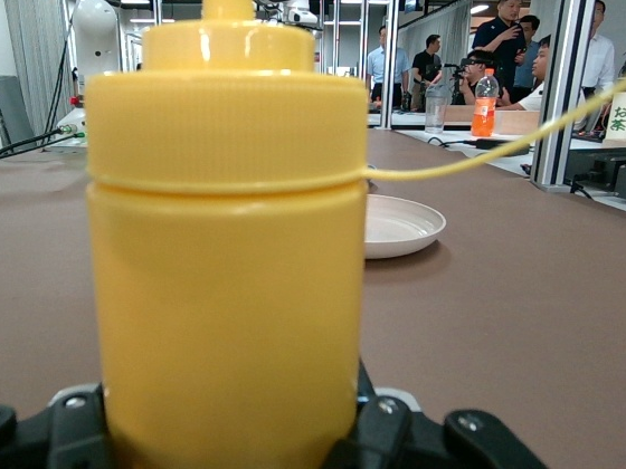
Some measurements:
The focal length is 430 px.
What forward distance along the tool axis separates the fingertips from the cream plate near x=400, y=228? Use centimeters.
roughly 34.0 centimeters
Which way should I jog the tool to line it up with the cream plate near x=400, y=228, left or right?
right
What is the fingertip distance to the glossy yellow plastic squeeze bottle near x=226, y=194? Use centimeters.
roughly 10.7 centimeters
